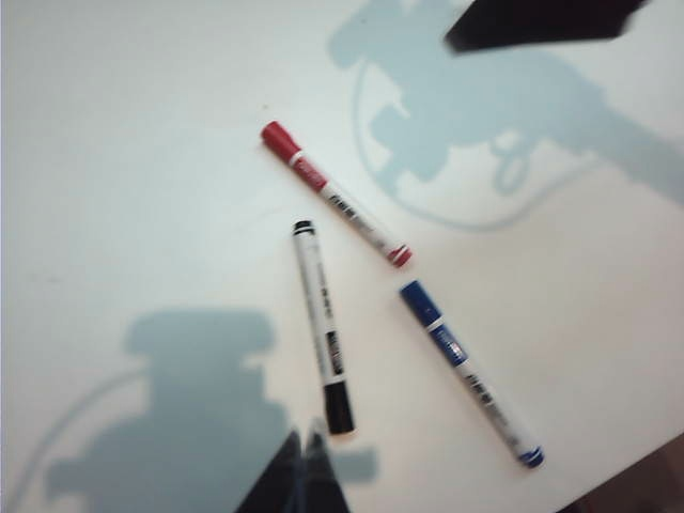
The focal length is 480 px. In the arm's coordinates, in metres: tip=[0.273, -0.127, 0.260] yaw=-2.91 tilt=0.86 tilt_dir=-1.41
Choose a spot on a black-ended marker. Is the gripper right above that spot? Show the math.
Black-ended marker: at (338, 412)
Going straight down, the gripper lands at: (301, 439)
Offset right in the image ≈ 0.022 m
Offset up in the image ≈ 0.016 m
Image right, in the arm's axes = (cos(yaw), sin(yaw)) = (cos(-2.91), sin(-2.91)) = (-0.973, -0.230)
Image up, in the arm's axes = (-sin(yaw), cos(yaw)) = (0.230, -0.973)
Move = offset right × image right + offset up × image up = 0.022 × (-0.973, -0.230) + 0.016 × (0.230, -0.973) = (-0.018, -0.021) m
New position = tip + move = (0.273, -0.127) + (-0.018, -0.021) = (0.255, -0.148) m
Length of the move = √((-0.018)² + (-0.021)²) = 0.028 m
Lined up (within 0.02 m)? 0.028 ≥ 0.02, so no
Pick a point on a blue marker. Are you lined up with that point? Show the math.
Blue marker: at (526, 449)
Going straight down, the gripper lands at: (301, 439)
Offset right in the image ≈ 0.146 m
Offset up in the image ≈ -0.003 m
Image right, in the arm's axes = (cos(yaw), sin(yaw)) = (cos(-2.91), sin(-2.91)) = (-0.973, -0.230)
Image up, in the arm's axes = (-sin(yaw), cos(yaw)) = (0.230, -0.973)
Move = offset right × image right + offset up × image up = 0.146 × (-0.973, -0.230) + (-0.003) × (0.230, -0.973) = (-0.143, -0.031) m
New position = tip + move = (0.273, -0.127) + (-0.143, -0.031) = (0.130, -0.158) m
Length of the move = √((-0.143)² + (-0.031)²) = 0.146 m
Lined up (within 0.02 m)? 0.146 ≥ 0.02, so no
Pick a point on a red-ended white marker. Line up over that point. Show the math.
Red-ended white marker: at (274, 134)
Going straight down, the gripper lands at: (301, 439)
Offset right in the image ≈ -0.034 m
Offset up in the image ≈ 0.210 m
Image right, in the arm's axes = (cos(yaw), sin(yaw)) = (cos(-2.91), sin(-2.91)) = (-0.973, -0.230)
Image up, in the arm's axes = (-sin(yaw), cos(yaw)) = (0.230, -0.973)
Move = offset right × image right + offset up × image up = -0.034 × (-0.973, -0.230) + 0.210 × (0.230, -0.973) = (0.081, -0.197) m
New position = tip + move = (0.273, -0.127) + (0.081, -0.197) = (0.354, -0.324) m
Length of the move = √(0.081² + (-0.197)²) = 0.213 m
Lined up before moving (within 0.02 m)? 0.213 ≥ 0.02, so no
